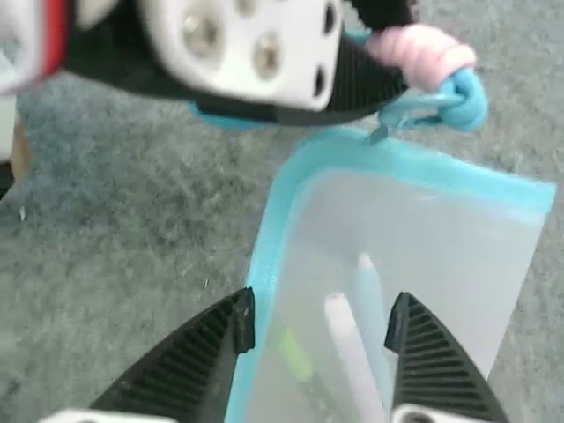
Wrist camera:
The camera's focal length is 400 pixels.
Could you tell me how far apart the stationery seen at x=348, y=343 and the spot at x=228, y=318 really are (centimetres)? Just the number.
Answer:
14
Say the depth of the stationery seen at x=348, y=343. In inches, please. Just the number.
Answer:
9
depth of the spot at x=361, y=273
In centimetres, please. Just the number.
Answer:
23
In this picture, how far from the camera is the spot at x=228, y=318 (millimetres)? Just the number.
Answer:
109
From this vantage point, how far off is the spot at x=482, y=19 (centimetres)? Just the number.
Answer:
24
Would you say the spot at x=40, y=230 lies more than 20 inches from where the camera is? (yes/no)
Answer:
no
